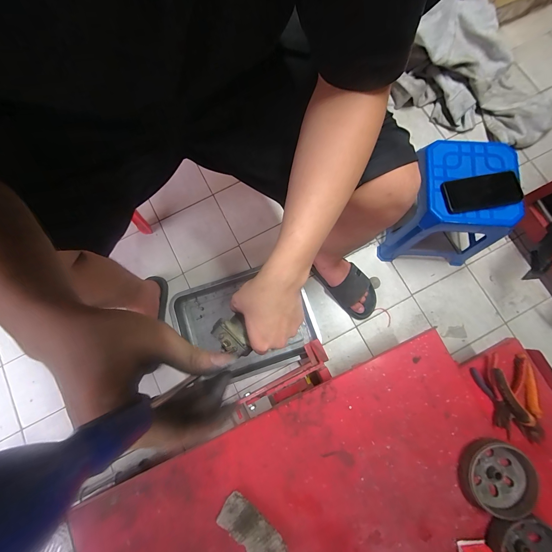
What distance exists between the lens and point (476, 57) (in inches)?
33.29

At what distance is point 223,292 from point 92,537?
597 mm

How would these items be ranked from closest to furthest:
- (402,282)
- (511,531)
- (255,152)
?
(255,152), (511,531), (402,282)

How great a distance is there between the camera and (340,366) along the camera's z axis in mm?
798

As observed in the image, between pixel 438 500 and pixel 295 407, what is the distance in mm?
351

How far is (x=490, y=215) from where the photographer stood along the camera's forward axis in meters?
0.619

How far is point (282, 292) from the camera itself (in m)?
0.297

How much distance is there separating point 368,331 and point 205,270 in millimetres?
544

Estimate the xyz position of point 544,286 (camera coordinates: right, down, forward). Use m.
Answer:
(0.854, 0.033, 0.838)

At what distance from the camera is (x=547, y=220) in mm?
767

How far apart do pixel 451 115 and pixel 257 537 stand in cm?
131.4

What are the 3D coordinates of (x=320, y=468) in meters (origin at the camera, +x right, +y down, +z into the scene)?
(0.096, 0.417, 0.571)

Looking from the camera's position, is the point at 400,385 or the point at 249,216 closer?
the point at 400,385

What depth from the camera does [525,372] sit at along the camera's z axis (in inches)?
23.68

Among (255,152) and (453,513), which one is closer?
(255,152)

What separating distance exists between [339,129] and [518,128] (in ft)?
3.404

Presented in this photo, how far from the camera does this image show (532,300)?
801 mm

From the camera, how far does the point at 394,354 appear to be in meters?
0.625

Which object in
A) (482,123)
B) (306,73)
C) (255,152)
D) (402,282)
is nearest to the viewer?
(306,73)

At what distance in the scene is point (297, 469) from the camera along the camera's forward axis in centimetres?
57.3

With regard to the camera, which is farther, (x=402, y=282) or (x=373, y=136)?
(x=402, y=282)

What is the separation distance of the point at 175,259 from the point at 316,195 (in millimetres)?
701

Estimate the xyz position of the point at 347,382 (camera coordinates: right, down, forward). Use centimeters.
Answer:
(16.2, 23.9, 59.5)
